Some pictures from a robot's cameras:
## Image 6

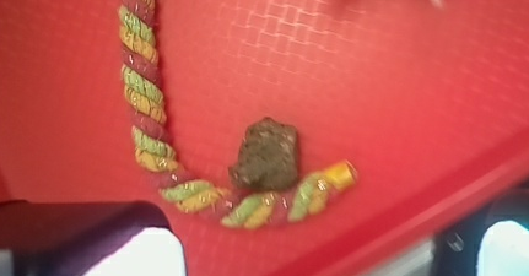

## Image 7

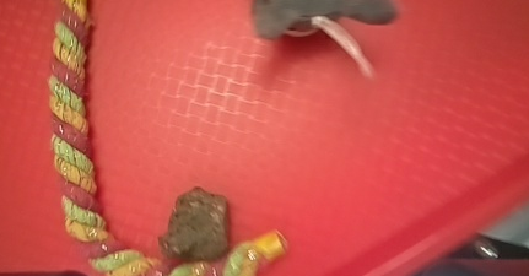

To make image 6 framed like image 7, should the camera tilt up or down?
Up.
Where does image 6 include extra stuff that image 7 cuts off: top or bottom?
Bottom.
